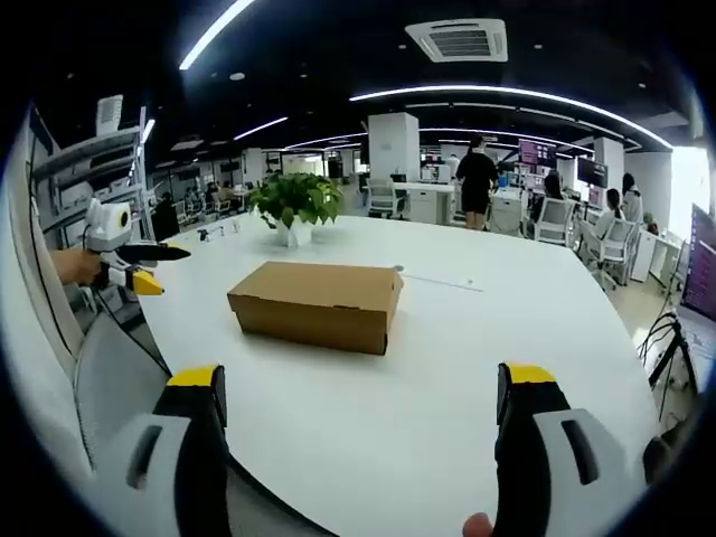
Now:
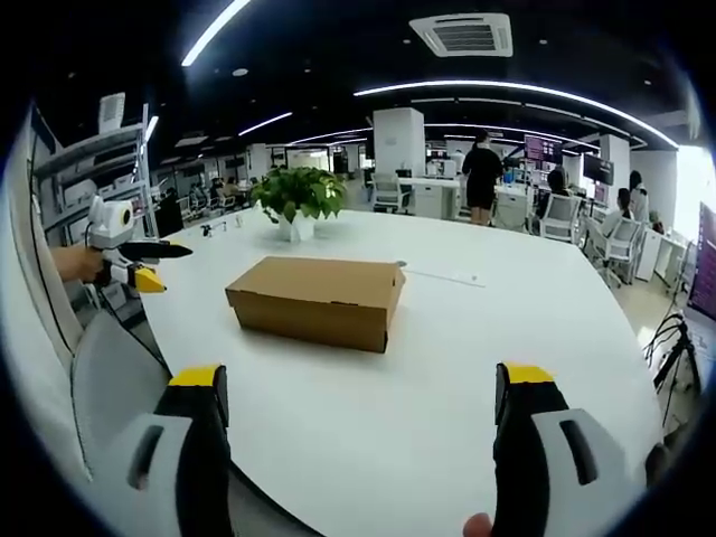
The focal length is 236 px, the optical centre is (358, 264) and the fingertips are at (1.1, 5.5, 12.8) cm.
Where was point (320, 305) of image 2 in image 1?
[321, 309]
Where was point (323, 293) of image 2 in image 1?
[323, 297]
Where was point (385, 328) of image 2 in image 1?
[385, 331]
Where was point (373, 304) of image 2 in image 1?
[373, 308]
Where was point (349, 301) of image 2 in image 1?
[350, 305]
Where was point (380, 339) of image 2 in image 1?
[380, 342]
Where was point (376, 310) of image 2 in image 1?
[376, 313]
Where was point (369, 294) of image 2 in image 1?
[369, 298]
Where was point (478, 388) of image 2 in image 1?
[477, 390]
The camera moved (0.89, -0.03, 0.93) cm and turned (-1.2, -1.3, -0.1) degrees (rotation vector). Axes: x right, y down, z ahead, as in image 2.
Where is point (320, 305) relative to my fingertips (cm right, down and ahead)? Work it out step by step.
Same point in image 1: (321, 309)
Lens distortion: small
Corrected for the turn = (321, 309) rotated by (1.2, 1.3, 0.1) degrees = (327, 304)
Disparity in x = 327 - 320 = 7 px, too small to triangulate
Estimated depth ≈ 34.7 cm
Right of the camera ≈ -5.7 cm
Down from the camera ≈ 6.2 cm
From the fingertips = (right, down, depth) - fingertips = (-5.7, 6.2, 34.7) - (1.1, 5.5, 12.8) = (-6.8, 0.7, 21.9) cm
Between the fingers? no
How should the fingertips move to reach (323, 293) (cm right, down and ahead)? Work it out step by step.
Same point in image 1: (323, 297)
Lens distortion: small
Corrected for the turn = (323, 297) rotated by (1.2, 1.3, 0.1) degrees = (328, 292)
Disparity in x = 328 - 323 = 5 px, too small to triangulate
Estimated depth ≈ 36.5 cm
Right of the camera = (x - centre x) * depth / focal length = (323 - 358) * 36.5 / 236 = -5.4 cm
Down from the camera = (y - centre y) * depth / focal length = (293 - 264) * 36.5 / 236 = 4.5 cm
From the fingertips = (right, down, depth) - fingertips = (-5.4, 4.5, 36.5) - (1.1, 5.5, 12.8) = (-6.5, -1.0, 23.7) cm
Between the fingers? no
